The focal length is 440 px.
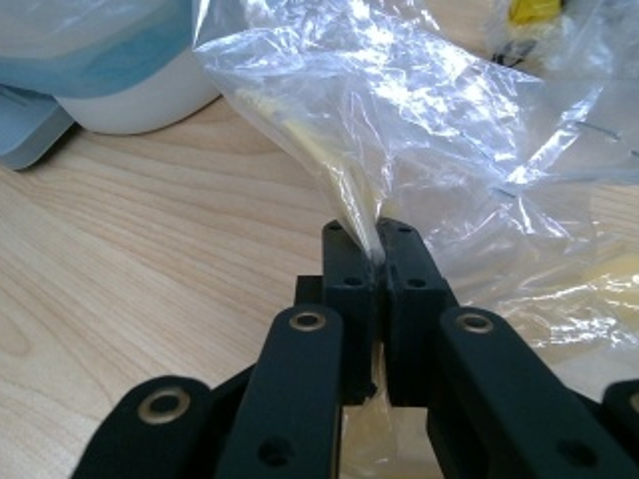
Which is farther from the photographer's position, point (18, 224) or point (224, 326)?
point (18, 224)

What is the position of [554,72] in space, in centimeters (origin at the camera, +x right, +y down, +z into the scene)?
(9.8, -7.0, 17.8)

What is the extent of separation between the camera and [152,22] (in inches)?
6.32

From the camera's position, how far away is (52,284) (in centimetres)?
17.2

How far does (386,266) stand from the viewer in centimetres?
9.1

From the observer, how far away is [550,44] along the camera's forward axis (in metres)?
0.175

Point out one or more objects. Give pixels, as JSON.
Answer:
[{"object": "crumpled clear plastic bag", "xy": [408, 120]}]

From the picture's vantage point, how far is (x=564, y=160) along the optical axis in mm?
169

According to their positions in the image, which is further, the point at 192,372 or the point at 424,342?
the point at 192,372

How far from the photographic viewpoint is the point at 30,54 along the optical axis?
154mm

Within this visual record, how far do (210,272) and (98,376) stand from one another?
0.171 feet

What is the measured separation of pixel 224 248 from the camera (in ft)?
0.568

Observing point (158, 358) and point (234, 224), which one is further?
point (234, 224)

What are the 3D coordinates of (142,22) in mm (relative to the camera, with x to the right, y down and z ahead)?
(-64, -79, 158)

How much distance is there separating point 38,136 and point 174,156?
61 mm

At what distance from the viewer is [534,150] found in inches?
6.61

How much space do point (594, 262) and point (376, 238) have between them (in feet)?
0.325

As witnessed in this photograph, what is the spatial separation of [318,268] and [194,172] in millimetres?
74
